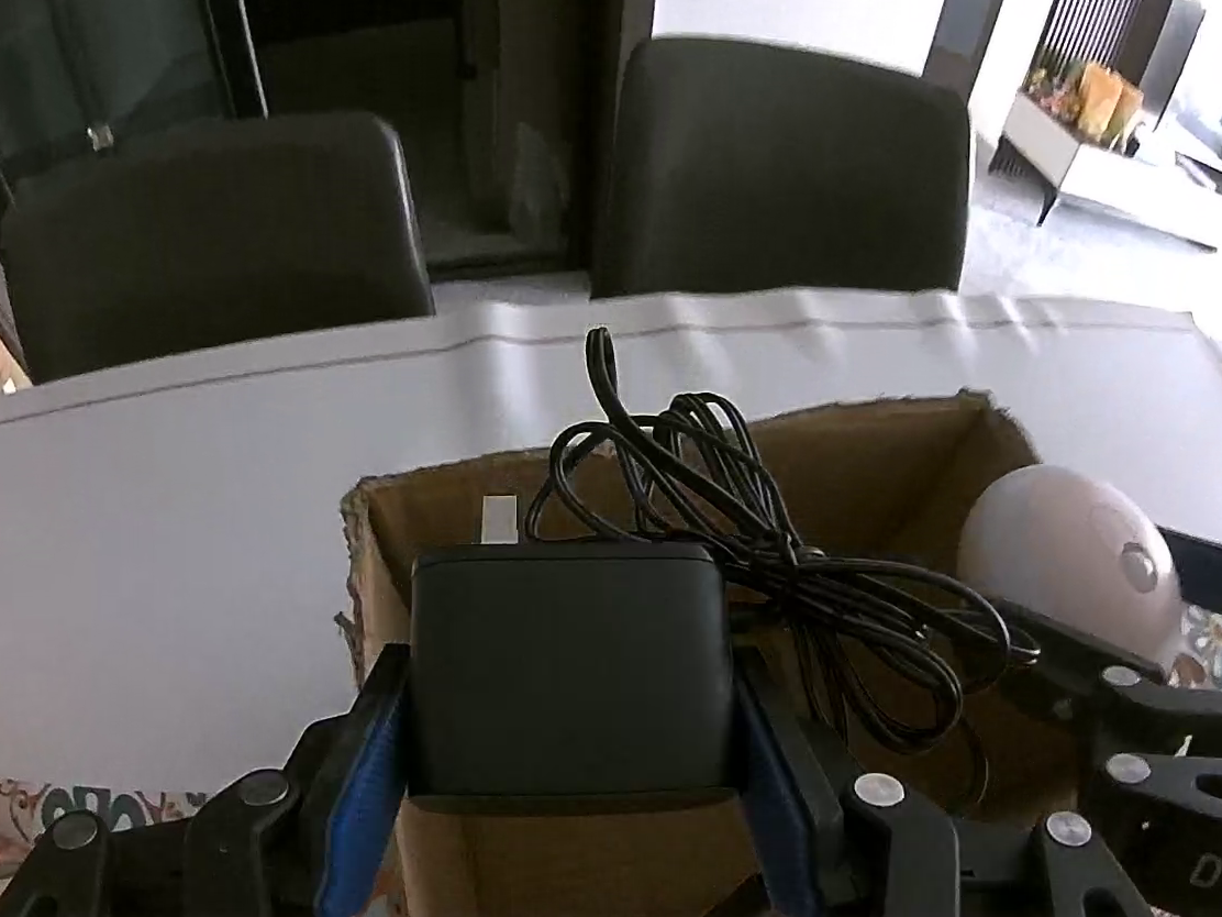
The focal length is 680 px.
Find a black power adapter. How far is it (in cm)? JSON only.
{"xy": [574, 677], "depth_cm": 10.1}
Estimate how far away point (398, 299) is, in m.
0.459
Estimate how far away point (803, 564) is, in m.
0.121
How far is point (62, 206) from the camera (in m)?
0.377
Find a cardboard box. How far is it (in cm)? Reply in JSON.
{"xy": [555, 912], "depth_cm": 24.5}
